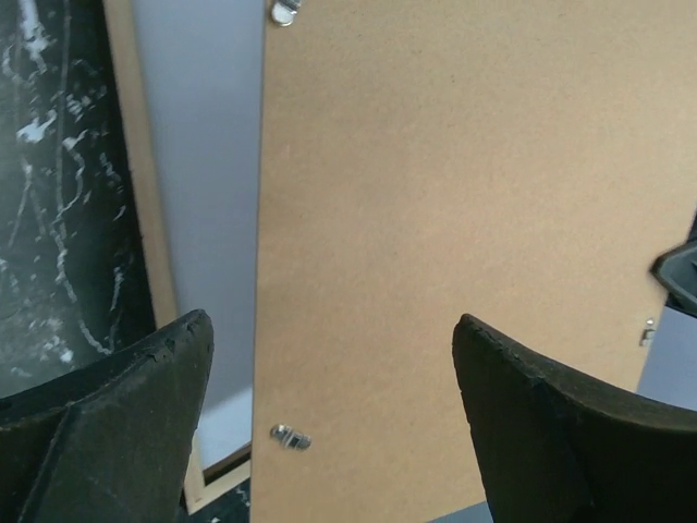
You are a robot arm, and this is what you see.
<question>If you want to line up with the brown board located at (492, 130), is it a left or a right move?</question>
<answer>right</answer>
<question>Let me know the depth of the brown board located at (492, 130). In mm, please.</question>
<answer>217 millimetres</answer>
